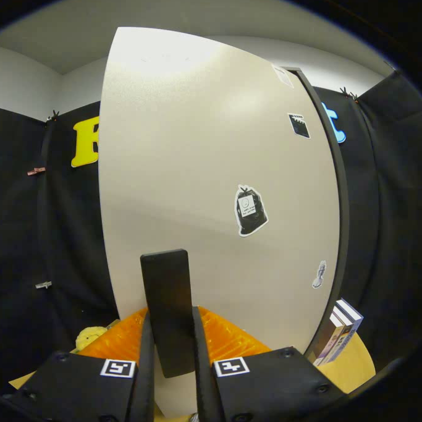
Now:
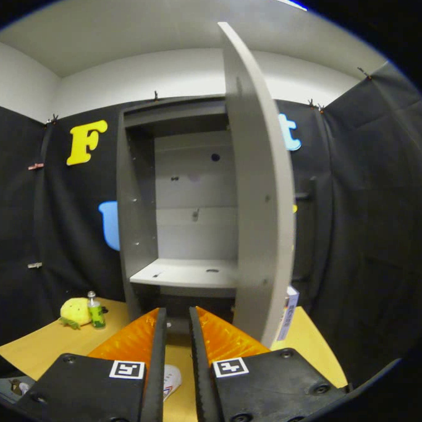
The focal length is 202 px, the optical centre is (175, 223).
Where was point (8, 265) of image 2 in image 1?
[13, 288]
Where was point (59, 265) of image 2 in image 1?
[71, 283]
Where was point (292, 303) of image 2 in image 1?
[354, 328]
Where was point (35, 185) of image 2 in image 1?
[37, 193]
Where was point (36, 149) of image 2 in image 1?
[35, 151]
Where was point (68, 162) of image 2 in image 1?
[73, 163]
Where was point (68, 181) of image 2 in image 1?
[72, 186]
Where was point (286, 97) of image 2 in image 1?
[320, 85]
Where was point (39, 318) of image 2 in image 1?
[54, 343]
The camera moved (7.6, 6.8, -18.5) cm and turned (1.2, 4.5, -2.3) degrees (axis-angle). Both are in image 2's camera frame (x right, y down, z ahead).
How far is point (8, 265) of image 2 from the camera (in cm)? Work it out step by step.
In image 1: (13, 288)
Lens distortion: too large to triangulate
Depth ~ 75.6 cm
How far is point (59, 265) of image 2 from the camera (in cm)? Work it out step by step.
In image 1: (71, 283)
Lens distortion: too large to triangulate
Depth ~ 100.6 cm
